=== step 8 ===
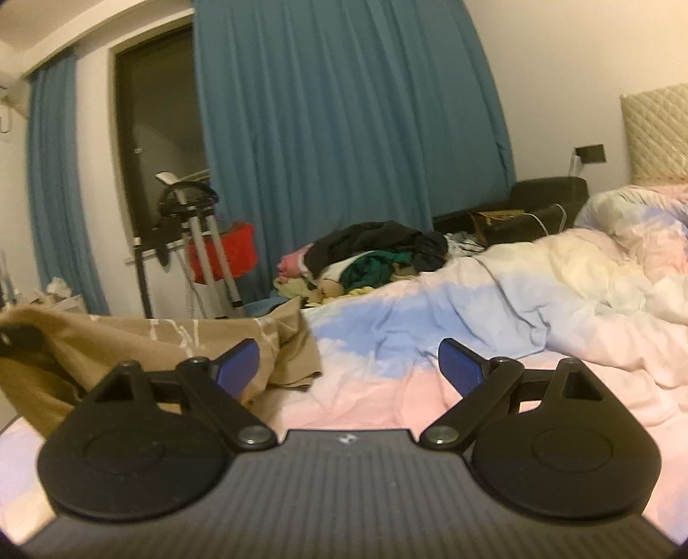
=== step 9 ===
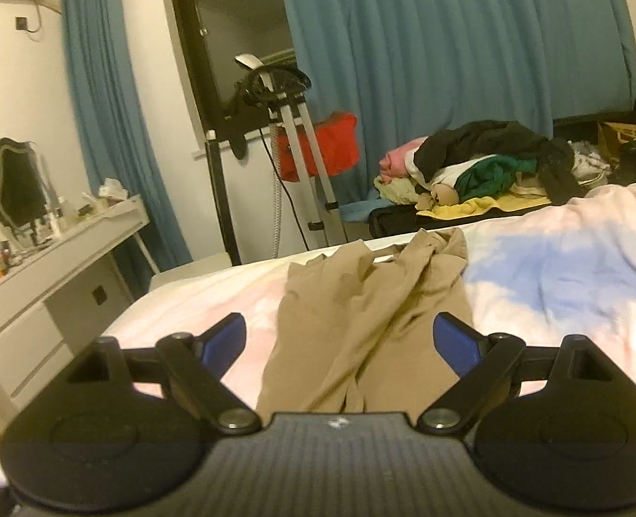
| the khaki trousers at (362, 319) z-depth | 40 cm |
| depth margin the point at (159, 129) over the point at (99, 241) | 30 cm |
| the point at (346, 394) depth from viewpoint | 33 cm |
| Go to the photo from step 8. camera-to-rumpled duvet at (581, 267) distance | 48 cm |
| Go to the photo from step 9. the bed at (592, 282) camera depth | 34 cm |
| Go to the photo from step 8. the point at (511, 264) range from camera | 57 cm |
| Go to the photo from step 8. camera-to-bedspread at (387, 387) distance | 37 cm |
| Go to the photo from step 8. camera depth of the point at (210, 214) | 125 cm |
